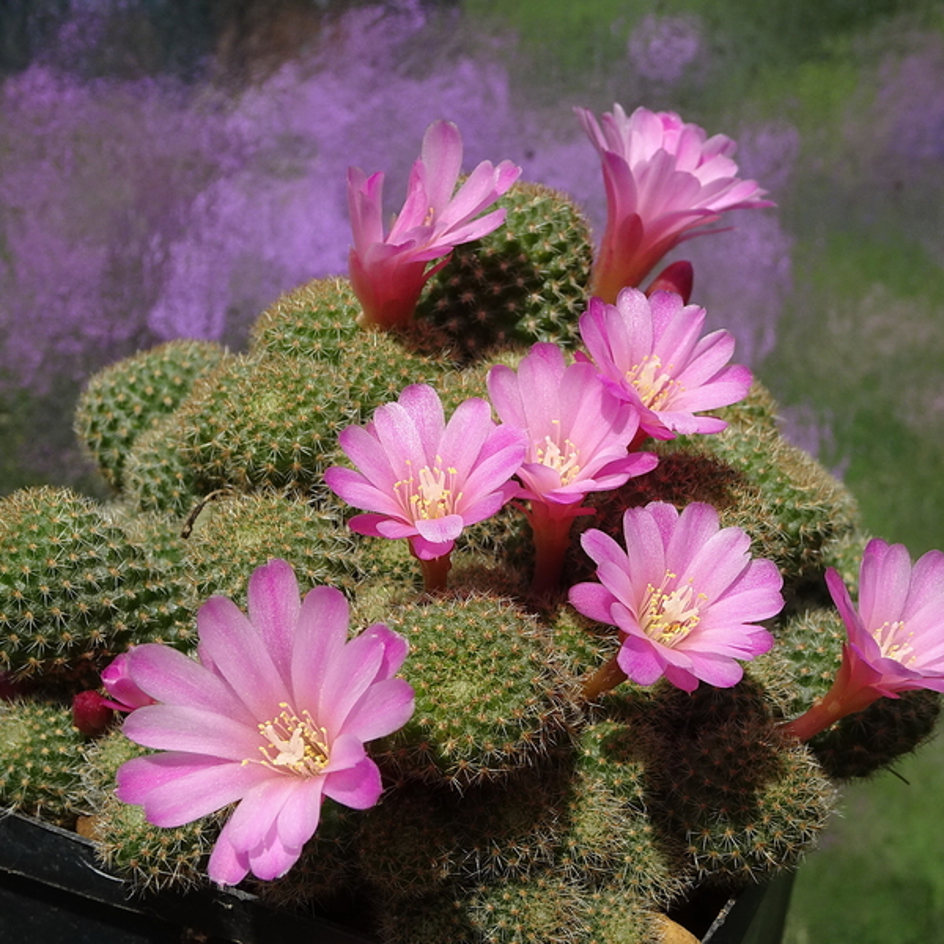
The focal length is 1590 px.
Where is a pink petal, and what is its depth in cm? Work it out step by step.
Pixel: (184, 785)
Edge pixels: (117, 790), (271, 774)
Size in pixels = sqrt((271 - 117)**2 + (790 - 774)**2) = 155 px
Real size ~ 2.0 cm
Distance from the camera = focal length * real size / size in pixels = 1590 * 2.0 / 155 = 20.5 cm
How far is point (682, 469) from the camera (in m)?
0.269
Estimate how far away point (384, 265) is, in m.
0.275
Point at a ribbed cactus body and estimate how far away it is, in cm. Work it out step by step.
Pixel: (475, 689)
Edge pixels: (474, 781), (475, 597)
Size in pixels = sqrt((475 - 474)**2 + (781 - 597)**2) = 184 px
Real size ~ 2.6 cm
Distance from the camera = focal length * real size / size in pixels = 1590 * 2.6 / 184 = 22.5 cm
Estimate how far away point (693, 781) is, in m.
0.250
